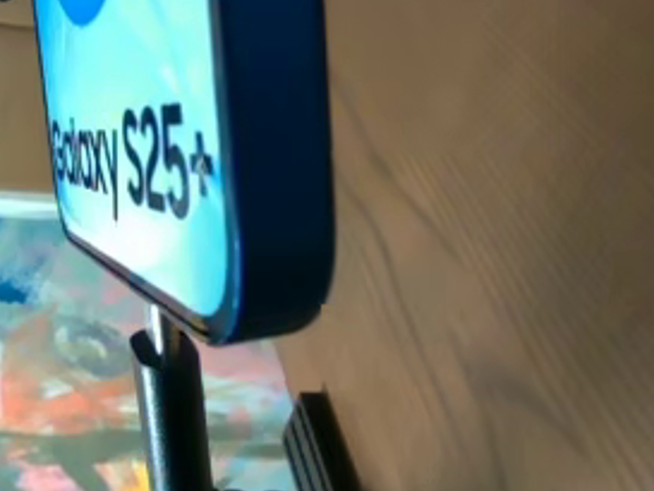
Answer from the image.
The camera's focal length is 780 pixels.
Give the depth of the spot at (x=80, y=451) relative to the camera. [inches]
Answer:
Around 45.5 inches
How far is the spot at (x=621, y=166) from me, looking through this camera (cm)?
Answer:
Around 37.2 centimetres
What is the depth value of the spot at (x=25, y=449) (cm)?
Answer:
Around 112.7 centimetres
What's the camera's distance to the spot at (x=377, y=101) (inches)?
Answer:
Around 23.5 inches
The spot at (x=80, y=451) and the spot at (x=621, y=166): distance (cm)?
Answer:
Around 99.9 centimetres
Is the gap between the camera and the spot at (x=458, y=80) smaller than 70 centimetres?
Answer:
Yes
